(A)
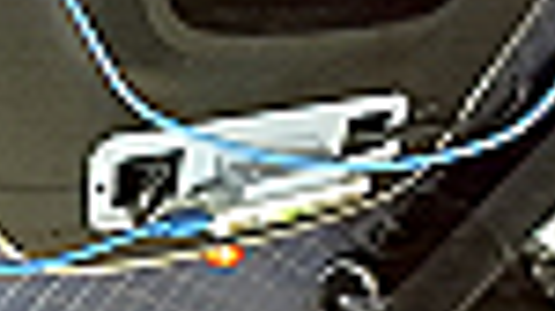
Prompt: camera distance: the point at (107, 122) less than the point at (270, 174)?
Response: yes

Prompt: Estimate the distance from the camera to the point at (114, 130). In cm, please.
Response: 31.1 centimetres

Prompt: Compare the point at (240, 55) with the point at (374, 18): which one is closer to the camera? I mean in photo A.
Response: the point at (240, 55)

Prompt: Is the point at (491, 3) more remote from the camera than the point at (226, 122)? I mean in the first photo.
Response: yes

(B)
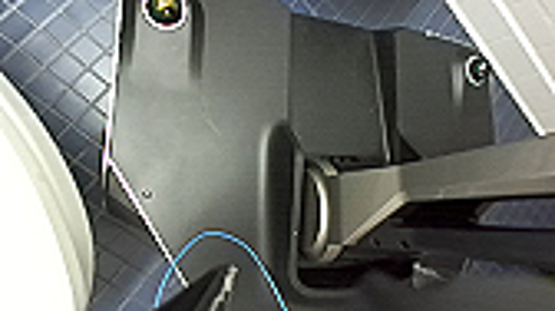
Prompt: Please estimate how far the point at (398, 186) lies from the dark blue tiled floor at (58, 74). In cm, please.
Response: 62.8 centimetres

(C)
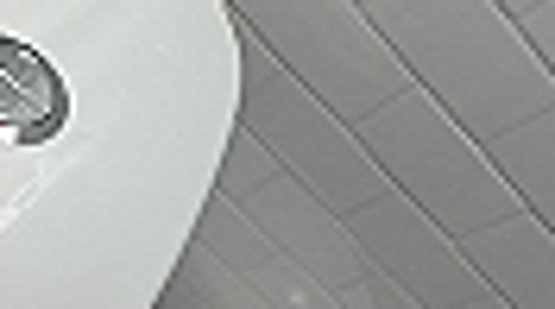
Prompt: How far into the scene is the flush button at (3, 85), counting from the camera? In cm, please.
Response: 24.4 centimetres

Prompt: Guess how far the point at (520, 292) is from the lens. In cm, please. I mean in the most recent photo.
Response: 55.8 centimetres

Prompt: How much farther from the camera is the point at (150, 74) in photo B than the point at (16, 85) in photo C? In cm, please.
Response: 11.2 centimetres

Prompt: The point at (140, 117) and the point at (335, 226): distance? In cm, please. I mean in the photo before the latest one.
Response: 26.0 centimetres

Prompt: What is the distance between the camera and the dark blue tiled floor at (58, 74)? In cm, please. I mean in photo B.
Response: 55.8 centimetres

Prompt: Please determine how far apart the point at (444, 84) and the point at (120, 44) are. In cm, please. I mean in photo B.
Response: 51.1 centimetres

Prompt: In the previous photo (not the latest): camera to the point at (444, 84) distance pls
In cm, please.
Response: 51.7 centimetres

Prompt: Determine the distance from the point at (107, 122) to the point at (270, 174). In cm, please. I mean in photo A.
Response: 10.0 centimetres

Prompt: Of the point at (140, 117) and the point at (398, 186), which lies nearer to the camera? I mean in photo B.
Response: the point at (398, 186)

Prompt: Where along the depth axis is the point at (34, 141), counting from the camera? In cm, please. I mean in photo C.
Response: 24.3 centimetres

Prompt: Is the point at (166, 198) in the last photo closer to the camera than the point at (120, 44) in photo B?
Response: yes

